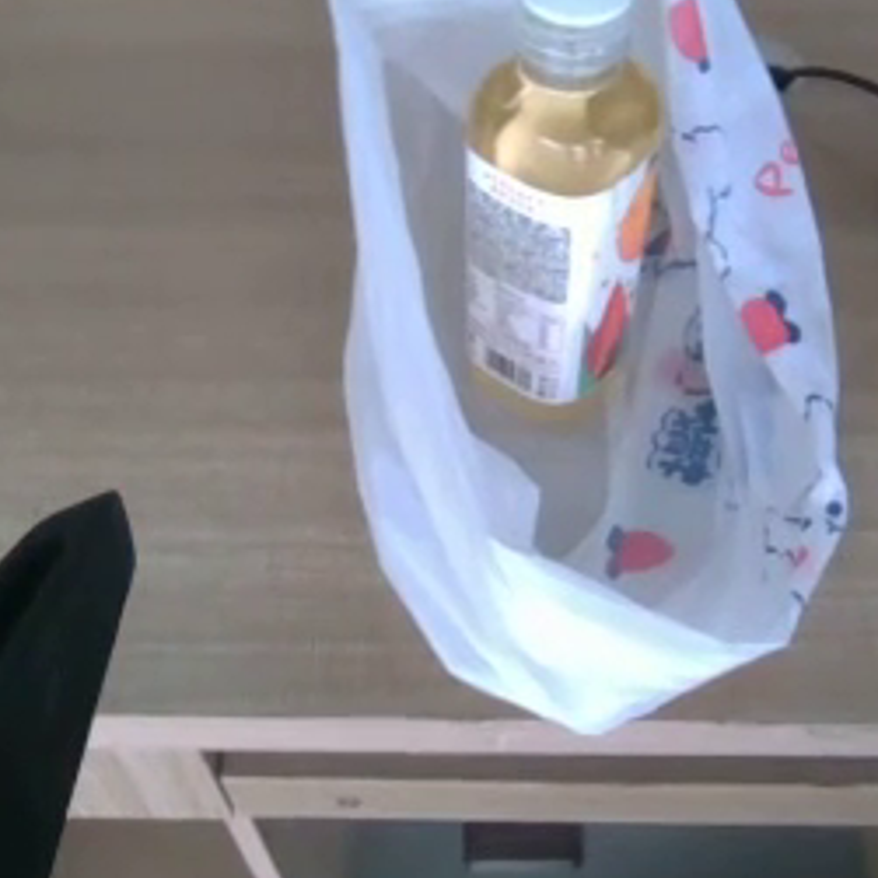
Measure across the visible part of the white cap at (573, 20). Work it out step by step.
True size ≈ 3.4 cm
Edges: (519, 20), (627, 20)
Size in pixels = 627 - 519 = 108 px
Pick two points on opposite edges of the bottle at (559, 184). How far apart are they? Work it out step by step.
True size ≈ 6.5 cm
Edges: (469, 179), (651, 190)
Size in pixels = √((651 - 469)² + (190 - 179)²) = 182 px
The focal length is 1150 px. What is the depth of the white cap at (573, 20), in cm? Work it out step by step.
Distance from the camera = focal length × true size / size in pixels = 1150 × 3.4 / 108 = 36.2 cm
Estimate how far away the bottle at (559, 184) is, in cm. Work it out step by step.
Distance from the camera = focal length × true size / size in pixels = 1150 × 6.5 / 182 = 41.1 cm
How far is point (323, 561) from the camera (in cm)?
46.0
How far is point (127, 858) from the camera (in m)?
1.006
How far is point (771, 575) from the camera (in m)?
0.407
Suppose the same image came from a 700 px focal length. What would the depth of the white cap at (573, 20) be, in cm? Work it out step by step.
Distance from the camera = focal length × true size / size in pixels = 700 × 3.4 / 108 = 22.0 cm
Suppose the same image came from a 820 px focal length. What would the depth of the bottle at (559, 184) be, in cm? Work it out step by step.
Distance from the camera = focal length × true size / size in pixels = 820 × 6.5 / 182 = 29.3 cm
